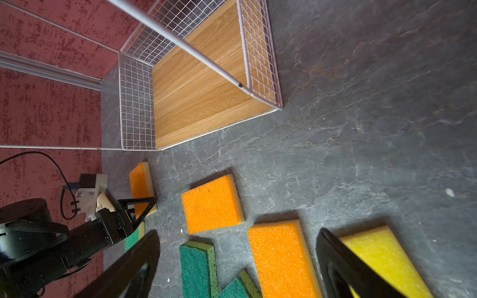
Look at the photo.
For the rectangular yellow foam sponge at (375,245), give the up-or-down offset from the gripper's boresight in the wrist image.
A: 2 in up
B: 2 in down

B

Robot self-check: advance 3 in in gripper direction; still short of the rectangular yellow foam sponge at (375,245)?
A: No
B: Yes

A

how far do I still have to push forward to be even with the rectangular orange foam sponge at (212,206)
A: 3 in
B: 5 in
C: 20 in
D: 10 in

B

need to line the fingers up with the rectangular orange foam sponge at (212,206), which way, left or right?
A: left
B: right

A

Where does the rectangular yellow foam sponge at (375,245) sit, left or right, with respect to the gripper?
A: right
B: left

A

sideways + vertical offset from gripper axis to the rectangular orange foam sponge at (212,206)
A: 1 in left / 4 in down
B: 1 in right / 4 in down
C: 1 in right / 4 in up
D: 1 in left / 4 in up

A

